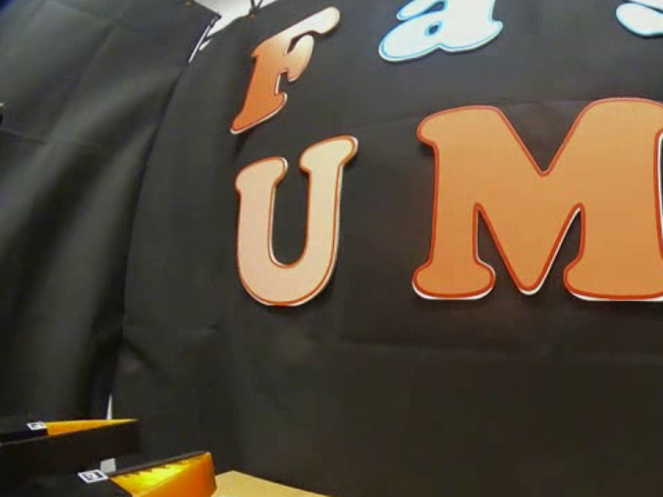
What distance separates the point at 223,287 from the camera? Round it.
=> 0.86 meters
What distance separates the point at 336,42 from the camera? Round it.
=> 0.82 meters
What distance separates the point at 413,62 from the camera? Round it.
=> 0.69 meters
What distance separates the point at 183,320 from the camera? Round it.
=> 0.90 meters
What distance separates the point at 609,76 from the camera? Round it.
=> 0.48 meters
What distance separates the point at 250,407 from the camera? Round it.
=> 0.78 meters
